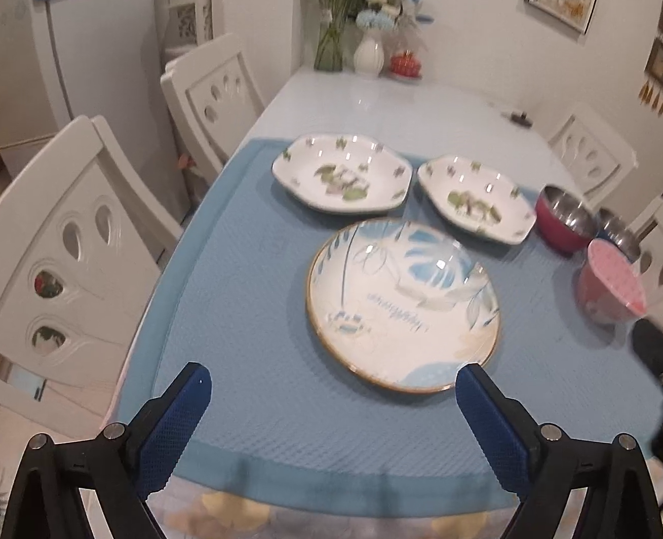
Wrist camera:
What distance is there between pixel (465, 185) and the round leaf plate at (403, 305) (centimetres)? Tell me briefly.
approx 26.5cm
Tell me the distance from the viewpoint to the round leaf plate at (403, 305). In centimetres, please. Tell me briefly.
Close to 30.6cm.
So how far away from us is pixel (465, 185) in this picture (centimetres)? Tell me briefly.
Approximately 45.0cm.
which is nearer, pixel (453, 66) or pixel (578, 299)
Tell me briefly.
Should be pixel (578, 299).
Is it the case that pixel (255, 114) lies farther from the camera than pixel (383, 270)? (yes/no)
yes
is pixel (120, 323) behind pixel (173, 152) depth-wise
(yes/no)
no
